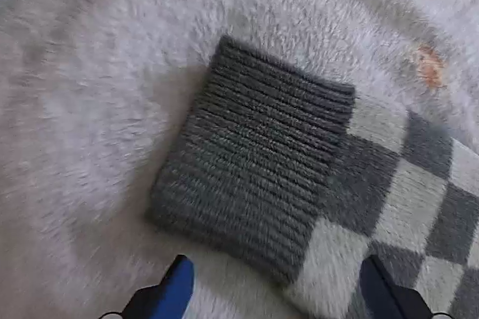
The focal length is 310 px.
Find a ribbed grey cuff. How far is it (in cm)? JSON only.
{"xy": [252, 155], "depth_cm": 16.3}
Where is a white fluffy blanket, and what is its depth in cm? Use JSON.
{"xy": [77, 110], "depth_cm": 14.9}
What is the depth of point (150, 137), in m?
0.160
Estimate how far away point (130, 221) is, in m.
0.155
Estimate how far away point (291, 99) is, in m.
0.172
